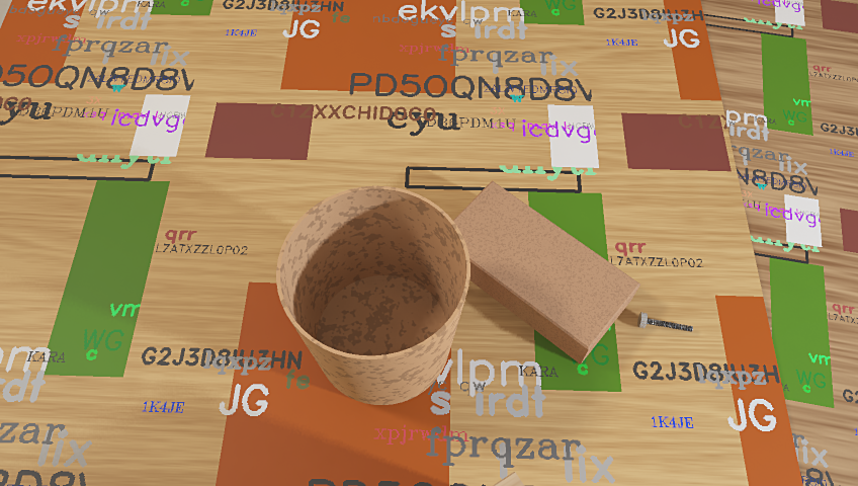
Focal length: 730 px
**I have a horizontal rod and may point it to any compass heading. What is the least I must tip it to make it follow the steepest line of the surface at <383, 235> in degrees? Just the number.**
86

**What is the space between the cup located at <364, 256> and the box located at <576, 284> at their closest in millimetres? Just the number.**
17

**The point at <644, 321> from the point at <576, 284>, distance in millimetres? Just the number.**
37

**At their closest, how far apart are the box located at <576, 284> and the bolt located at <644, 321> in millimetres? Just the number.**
7

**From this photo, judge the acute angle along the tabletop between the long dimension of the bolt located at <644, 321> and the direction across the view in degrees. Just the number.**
11

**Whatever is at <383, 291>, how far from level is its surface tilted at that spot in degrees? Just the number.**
0

